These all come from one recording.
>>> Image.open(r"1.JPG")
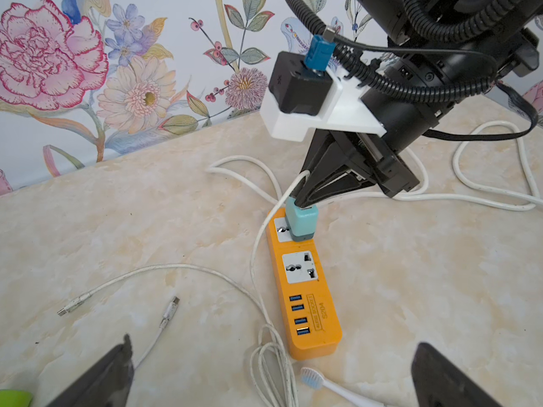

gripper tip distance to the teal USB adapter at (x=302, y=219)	21.6 centimetres
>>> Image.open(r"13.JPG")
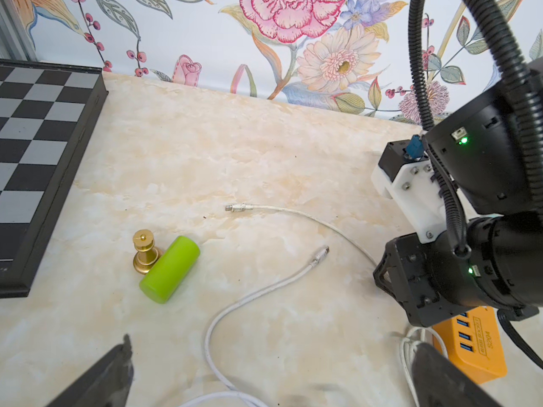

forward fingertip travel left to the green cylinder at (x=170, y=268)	15.0 centimetres
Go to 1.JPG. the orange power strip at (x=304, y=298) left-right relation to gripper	Right
